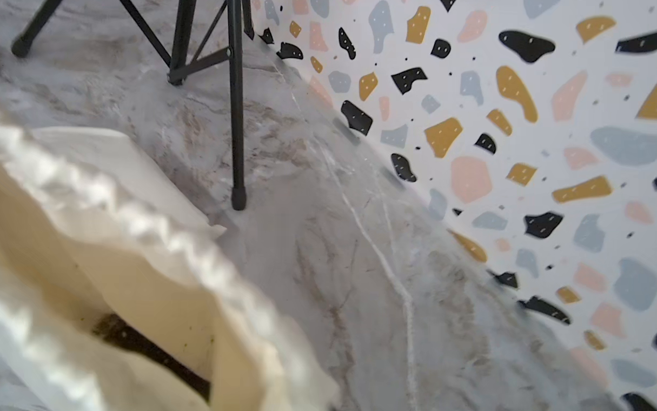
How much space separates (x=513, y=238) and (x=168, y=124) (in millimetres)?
458

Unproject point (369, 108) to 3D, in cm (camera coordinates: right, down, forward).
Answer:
(5.3, -13.2, 55.8)

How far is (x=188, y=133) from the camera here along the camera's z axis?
0.430 metres

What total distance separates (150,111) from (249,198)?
16.3 cm

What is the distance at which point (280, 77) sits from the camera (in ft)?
1.820

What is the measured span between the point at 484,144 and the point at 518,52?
101mm

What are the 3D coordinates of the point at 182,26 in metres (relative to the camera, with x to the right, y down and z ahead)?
(-0.169, -0.193, 0.394)

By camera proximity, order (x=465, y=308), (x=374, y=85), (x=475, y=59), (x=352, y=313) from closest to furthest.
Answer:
(x=352, y=313), (x=475, y=59), (x=465, y=308), (x=374, y=85)

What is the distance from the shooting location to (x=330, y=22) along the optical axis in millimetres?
530

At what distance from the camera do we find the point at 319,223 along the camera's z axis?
0.454m

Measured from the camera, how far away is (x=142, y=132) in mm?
401

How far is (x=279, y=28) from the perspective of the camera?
0.582 m

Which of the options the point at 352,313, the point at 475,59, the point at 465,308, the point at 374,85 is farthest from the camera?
the point at 374,85

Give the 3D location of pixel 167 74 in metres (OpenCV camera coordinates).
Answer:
(-0.210, -0.160, 0.442)

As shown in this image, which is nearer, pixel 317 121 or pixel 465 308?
pixel 465 308

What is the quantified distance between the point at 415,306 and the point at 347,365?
0.116 meters

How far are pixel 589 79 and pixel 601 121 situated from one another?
1.61 inches

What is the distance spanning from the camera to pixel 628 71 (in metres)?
0.396

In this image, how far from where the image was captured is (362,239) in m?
0.471

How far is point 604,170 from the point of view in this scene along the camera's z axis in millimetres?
439

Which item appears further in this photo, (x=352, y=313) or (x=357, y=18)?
(x=357, y=18)

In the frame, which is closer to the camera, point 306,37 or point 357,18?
point 357,18

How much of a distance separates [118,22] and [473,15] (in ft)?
1.483
